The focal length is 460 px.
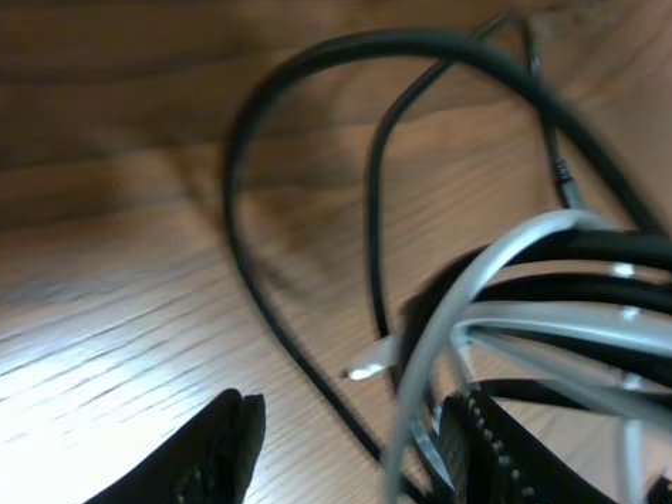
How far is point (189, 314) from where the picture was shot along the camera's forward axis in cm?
13.7

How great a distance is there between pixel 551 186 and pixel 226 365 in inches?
7.30

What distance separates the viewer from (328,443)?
0.179 meters

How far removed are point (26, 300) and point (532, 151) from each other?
210 mm

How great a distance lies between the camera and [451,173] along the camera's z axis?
7.48 inches

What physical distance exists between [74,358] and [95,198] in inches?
1.66

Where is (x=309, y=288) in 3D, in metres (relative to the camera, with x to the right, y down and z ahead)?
(-0.009, 0.013, 0.160)

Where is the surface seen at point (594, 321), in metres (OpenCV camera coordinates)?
(0.054, 0.014, 0.093)

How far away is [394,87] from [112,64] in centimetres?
9.2

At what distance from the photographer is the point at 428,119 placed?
0.177m

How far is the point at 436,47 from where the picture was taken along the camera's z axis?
17.3 centimetres

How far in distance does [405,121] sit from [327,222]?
0.049m

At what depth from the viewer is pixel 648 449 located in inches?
15.99

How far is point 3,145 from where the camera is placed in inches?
4.15

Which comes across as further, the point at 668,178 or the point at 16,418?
the point at 668,178

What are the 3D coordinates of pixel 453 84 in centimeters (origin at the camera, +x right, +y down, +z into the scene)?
(4.7, -6.7, 18.2)

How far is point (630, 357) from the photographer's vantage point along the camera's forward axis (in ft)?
0.292

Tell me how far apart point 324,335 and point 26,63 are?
116mm

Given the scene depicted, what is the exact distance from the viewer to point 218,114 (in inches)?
5.18

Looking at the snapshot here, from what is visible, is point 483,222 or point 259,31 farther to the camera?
point 483,222

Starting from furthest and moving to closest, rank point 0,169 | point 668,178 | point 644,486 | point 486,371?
point 644,486, point 668,178, point 486,371, point 0,169

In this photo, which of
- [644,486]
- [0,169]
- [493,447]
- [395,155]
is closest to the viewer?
[493,447]

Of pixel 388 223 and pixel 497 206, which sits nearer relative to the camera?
pixel 388 223
